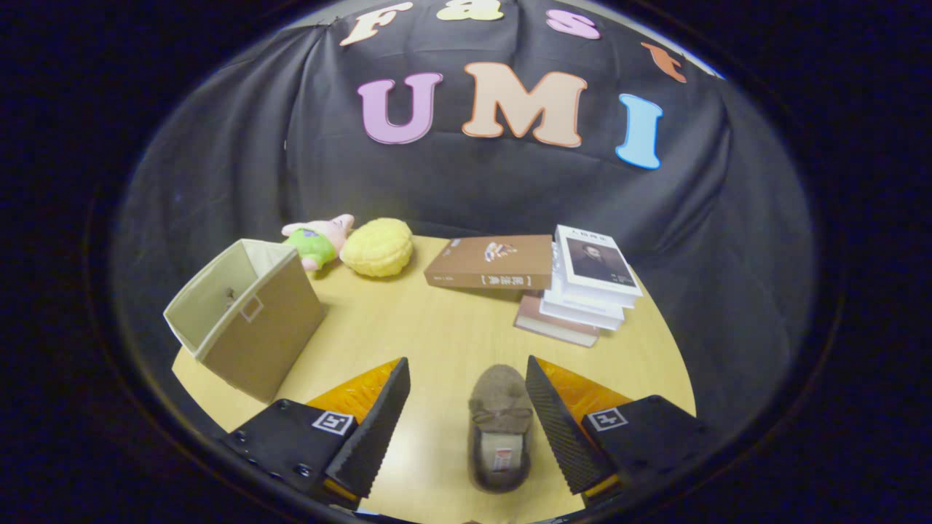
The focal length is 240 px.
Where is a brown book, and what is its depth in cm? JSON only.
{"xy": [491, 264], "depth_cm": 47.7}
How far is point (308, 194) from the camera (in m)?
0.77
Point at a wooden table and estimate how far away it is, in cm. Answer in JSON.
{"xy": [443, 335], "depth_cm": 41.1}
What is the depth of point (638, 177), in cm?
56.0
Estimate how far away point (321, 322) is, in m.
0.40
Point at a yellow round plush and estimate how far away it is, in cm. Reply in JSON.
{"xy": [378, 247], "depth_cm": 48.1}
